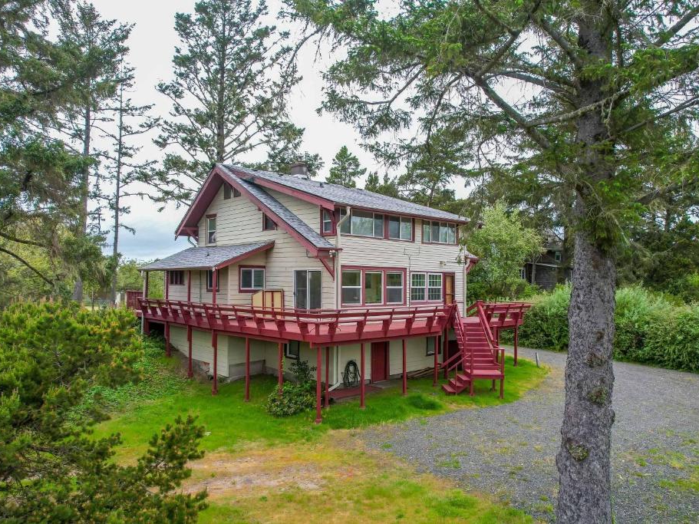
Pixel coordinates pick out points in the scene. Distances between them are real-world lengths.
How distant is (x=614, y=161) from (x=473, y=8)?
300 centimetres

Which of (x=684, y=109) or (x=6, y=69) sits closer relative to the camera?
(x=684, y=109)

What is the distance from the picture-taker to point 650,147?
6114 mm

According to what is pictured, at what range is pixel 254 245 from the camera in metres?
18.0

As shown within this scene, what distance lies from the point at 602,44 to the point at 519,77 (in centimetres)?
123

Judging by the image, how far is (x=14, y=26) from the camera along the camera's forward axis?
14994 mm

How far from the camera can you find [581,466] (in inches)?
261

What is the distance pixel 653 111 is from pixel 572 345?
3570 mm

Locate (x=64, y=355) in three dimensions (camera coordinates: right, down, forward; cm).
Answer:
(-320, 105, 478)

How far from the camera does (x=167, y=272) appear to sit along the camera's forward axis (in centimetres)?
2136

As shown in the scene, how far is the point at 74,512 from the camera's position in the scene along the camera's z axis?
4419mm

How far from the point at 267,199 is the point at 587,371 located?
13953 mm

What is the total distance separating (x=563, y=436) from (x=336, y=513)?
4.29 m

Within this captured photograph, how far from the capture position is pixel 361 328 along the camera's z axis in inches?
532

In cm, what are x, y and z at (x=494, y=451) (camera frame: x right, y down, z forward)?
(367, 480, 1082)

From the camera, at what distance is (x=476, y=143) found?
753 centimetres

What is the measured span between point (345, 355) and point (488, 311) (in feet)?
23.8

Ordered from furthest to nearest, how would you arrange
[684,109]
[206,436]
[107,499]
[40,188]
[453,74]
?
[40,188]
[206,436]
[453,74]
[684,109]
[107,499]

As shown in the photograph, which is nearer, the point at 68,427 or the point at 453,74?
the point at 68,427

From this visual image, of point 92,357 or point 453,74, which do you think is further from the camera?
point 453,74

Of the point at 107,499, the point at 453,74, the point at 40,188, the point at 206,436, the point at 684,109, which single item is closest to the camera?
the point at 107,499

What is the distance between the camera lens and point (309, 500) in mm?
8471

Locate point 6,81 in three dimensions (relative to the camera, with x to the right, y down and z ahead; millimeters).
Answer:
(-12278, -6453, 15187)
